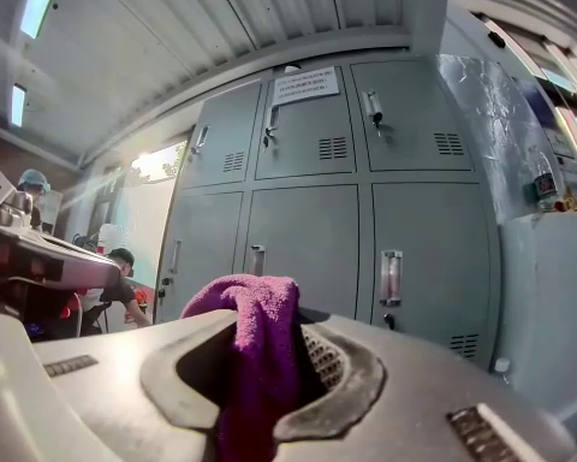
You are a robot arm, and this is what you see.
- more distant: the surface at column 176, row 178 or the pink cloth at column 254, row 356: the surface at column 176, row 178
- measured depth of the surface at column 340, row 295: 35.7 centimetres
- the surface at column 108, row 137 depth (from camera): 193.0 centimetres
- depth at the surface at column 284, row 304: 9.4 centimetres
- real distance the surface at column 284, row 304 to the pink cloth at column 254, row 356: 3.0 centimetres
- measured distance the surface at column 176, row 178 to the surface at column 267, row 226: 169.2 centimetres
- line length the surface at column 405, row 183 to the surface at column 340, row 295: 27.3 centimetres
